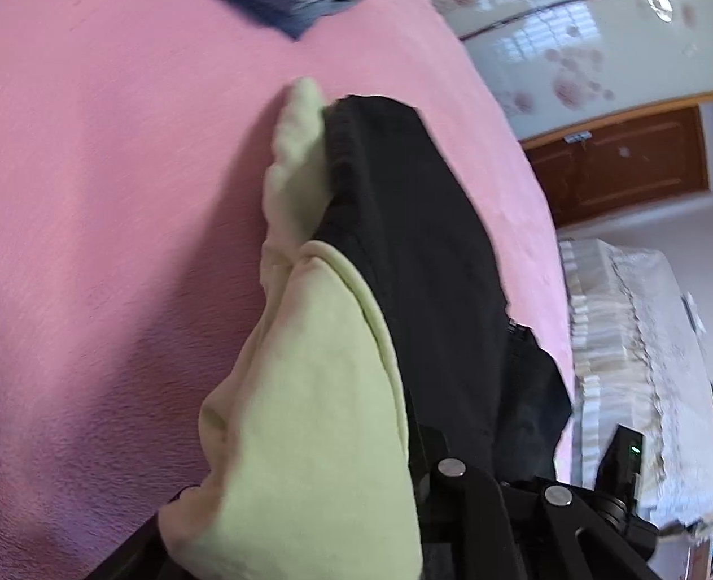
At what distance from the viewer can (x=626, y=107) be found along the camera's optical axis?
4.563 ft

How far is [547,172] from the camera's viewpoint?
251.0cm

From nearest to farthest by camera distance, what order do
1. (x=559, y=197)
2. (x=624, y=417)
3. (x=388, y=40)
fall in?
(x=388, y=40) < (x=624, y=417) < (x=559, y=197)

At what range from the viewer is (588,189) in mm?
2465

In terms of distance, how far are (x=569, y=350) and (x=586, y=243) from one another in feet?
4.17

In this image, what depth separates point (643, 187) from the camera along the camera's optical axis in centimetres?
219.0

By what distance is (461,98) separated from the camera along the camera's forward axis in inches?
23.75

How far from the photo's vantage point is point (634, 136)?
1.93 meters

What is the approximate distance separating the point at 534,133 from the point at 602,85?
1.865 ft

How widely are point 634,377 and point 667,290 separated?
739 millimetres

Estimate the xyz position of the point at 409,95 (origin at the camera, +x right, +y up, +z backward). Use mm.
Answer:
(59, 224, -353)

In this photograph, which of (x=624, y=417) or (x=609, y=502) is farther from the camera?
(x=624, y=417)

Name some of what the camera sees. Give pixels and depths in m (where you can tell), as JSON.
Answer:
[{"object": "wardrobe", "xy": [567, 43], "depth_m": 1.287}, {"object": "pink bed", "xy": [87, 211]}]

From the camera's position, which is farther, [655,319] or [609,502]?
[655,319]

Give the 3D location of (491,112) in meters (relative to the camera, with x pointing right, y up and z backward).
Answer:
(0.403, 0.544, -0.901)

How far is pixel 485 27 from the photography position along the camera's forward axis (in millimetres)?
1411

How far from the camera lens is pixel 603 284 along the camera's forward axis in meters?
1.50

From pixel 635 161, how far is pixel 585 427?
2.41 metres
